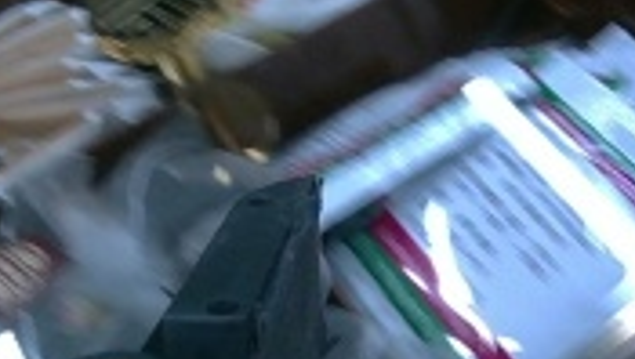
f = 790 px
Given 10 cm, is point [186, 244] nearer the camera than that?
no
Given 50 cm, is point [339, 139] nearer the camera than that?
yes
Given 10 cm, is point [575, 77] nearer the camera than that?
no
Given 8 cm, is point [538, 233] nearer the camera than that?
no
